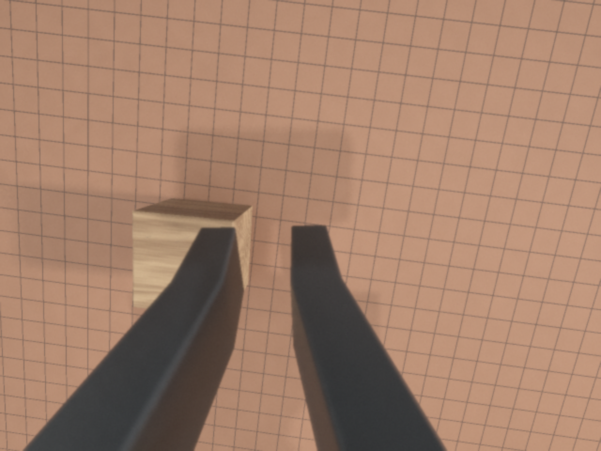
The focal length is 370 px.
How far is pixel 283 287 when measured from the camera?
19.7 centimetres

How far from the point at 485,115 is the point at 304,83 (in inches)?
3.40

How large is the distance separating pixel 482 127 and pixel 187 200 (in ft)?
0.484

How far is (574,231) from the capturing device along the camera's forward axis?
0.599 feet

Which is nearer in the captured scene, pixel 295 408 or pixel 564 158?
pixel 564 158

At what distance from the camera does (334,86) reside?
17.5cm

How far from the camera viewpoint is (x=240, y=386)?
0.210 metres

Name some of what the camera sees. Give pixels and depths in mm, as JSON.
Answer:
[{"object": "block", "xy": [175, 236], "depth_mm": 150}]

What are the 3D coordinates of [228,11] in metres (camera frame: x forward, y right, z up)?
(0.171, -0.033, 0.099)

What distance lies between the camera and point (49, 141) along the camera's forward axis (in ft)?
0.615

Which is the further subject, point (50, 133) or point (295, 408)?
point (295, 408)

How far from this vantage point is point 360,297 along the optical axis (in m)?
0.195

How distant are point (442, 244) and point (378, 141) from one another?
0.202 feet

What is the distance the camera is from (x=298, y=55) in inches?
6.82

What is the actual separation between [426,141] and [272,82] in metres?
0.079

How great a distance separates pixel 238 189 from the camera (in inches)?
7.38

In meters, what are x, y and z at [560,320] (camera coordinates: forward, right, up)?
(0.192, 0.135, -0.050)
